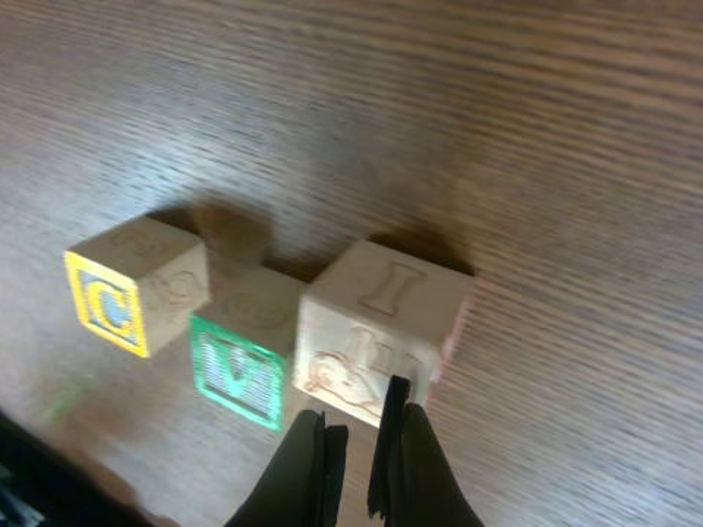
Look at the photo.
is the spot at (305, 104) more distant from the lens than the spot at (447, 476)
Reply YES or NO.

YES

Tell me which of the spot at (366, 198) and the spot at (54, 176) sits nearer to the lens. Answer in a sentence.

The spot at (366, 198) is closer to the camera.

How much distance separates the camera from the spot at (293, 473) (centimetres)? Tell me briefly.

Around 6.5cm.

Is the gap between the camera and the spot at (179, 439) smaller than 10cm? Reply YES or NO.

NO

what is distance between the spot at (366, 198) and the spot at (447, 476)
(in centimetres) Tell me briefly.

Roughly 7.1cm in a straight line.

